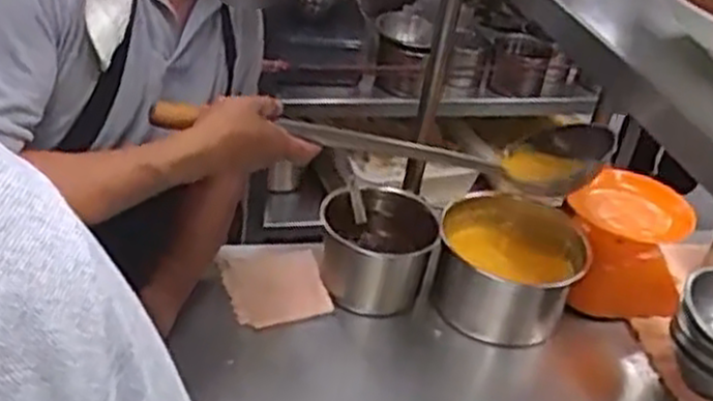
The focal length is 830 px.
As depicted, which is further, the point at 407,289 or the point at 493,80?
the point at 493,80

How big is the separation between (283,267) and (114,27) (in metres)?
0.444

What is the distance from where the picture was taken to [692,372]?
3.384ft

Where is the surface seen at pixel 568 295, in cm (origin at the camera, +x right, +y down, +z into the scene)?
(29.5, 13.2, 115.5)

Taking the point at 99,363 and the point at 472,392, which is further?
the point at 472,392

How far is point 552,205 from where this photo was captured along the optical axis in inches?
47.67

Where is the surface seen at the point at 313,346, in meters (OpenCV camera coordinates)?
(-0.055, 0.184, 1.048)

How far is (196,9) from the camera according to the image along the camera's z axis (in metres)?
0.844

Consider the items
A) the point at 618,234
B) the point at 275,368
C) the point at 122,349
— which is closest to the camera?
the point at 122,349

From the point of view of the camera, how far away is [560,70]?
1.869 m

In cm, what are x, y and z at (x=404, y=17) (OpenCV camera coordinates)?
(10.0, -38.7, 175.1)

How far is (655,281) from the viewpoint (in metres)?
1.145

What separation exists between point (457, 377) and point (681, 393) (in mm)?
283

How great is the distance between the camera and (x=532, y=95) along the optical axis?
6.185ft

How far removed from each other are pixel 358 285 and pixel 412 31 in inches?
31.79

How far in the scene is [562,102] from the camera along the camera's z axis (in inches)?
72.80

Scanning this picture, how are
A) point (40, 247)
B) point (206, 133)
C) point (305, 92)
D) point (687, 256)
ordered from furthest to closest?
point (305, 92) → point (687, 256) → point (206, 133) → point (40, 247)

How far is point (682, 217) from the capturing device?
44.20 inches

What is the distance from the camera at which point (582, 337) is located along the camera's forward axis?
113.5 centimetres

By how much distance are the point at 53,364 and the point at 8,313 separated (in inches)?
0.84

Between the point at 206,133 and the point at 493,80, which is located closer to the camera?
the point at 206,133

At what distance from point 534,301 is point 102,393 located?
36.41 inches

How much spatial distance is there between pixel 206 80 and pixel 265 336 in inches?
12.76
